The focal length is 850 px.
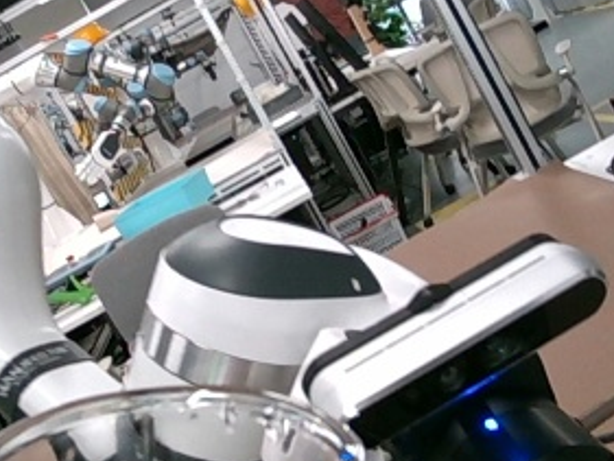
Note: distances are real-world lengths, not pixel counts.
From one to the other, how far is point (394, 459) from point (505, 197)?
1.136 metres

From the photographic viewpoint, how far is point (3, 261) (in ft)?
1.568

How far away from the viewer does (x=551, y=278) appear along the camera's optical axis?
296 mm

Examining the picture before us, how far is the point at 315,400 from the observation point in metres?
0.299

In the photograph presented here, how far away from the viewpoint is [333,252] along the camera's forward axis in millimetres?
394

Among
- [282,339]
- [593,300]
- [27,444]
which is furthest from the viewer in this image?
[282,339]

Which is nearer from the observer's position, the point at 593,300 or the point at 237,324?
the point at 593,300

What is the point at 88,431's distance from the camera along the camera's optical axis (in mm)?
150

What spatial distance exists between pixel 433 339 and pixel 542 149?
1.238 metres

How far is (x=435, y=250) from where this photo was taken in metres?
1.351

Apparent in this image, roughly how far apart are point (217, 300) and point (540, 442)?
152 mm

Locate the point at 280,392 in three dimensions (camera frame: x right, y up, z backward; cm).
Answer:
(-1.2, -7.1, -37.9)

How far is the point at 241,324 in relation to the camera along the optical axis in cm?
37.6

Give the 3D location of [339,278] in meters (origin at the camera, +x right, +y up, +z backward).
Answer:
(0.014, -0.021, -0.385)

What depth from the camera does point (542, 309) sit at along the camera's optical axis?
292mm

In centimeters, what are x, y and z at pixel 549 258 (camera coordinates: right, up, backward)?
(8.5, -1.0, -30.4)

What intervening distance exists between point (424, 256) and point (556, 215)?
0.222m

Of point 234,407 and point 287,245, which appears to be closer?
point 234,407

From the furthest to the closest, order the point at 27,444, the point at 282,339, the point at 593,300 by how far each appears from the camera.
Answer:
the point at 282,339 > the point at 593,300 > the point at 27,444

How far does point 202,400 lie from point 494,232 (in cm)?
117.2

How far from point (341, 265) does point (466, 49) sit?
43.13 inches

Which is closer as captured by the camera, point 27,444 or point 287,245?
point 27,444

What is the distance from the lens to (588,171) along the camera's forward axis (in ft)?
4.357
